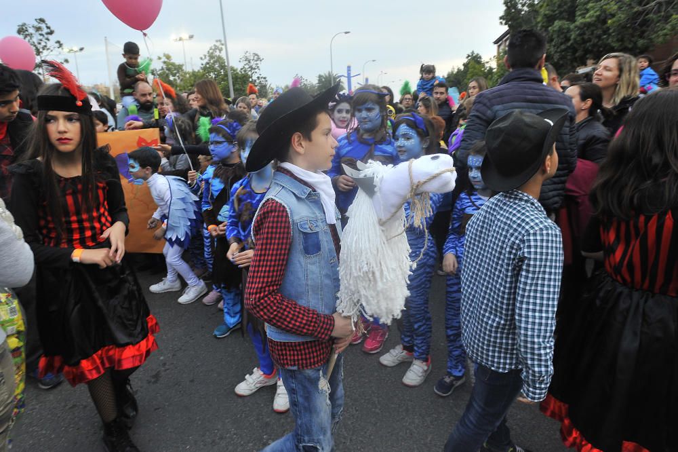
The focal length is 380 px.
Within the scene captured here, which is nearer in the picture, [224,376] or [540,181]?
[540,181]

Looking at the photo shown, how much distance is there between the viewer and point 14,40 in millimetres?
5945

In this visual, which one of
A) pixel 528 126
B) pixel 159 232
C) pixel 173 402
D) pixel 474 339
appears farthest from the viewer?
pixel 159 232

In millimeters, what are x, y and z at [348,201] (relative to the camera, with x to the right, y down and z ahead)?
(79, -209, 3297)

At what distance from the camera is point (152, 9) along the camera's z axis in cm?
397

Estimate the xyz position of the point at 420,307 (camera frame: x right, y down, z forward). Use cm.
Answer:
(60, 60, 280)

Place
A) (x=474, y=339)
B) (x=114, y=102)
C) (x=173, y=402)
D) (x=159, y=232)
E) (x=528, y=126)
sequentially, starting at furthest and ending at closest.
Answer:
(x=114, y=102), (x=159, y=232), (x=173, y=402), (x=474, y=339), (x=528, y=126)

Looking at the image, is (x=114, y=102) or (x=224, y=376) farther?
(x=114, y=102)

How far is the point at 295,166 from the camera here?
1525 mm

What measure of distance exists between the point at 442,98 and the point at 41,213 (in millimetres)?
6621

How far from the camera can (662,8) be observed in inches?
543

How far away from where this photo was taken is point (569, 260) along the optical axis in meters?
2.51

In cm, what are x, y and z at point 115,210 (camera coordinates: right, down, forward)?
(-137, -9, 233)

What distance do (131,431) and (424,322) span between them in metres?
2.14

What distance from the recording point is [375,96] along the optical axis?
3.33m

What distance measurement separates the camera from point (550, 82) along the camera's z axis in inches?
137

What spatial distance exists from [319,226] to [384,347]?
86.1 inches

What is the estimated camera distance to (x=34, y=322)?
10.4 feet

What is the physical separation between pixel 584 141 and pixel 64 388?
172 inches

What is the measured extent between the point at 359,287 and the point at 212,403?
2003mm

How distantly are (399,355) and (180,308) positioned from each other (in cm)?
251

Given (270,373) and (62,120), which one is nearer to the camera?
(62,120)

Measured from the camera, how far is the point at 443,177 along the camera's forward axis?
1.26 meters
